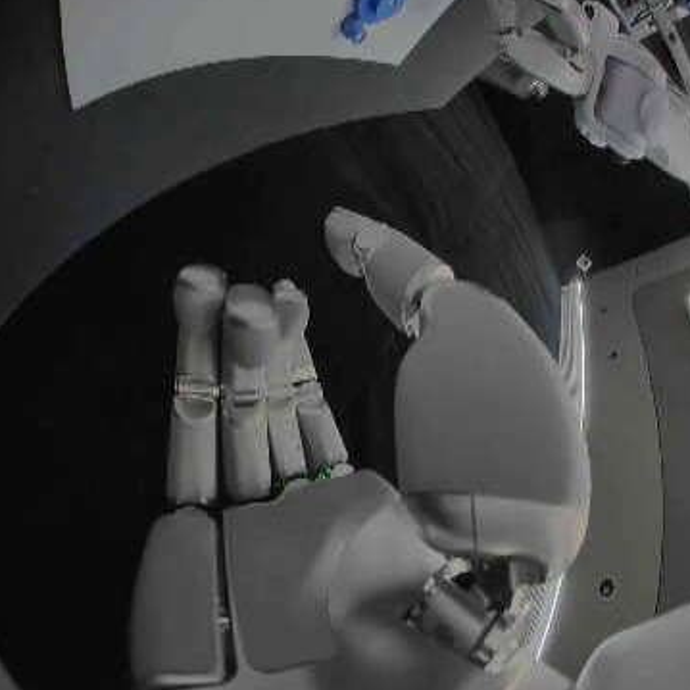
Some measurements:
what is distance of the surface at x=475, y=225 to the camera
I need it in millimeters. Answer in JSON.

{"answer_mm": 1333}

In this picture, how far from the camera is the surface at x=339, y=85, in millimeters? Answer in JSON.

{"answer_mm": 280}

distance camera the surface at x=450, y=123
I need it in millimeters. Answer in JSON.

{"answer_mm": 1353}

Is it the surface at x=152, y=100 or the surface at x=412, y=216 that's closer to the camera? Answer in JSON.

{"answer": "surface at x=152, y=100"}

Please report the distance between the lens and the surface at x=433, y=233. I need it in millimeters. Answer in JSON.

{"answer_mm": 1074}

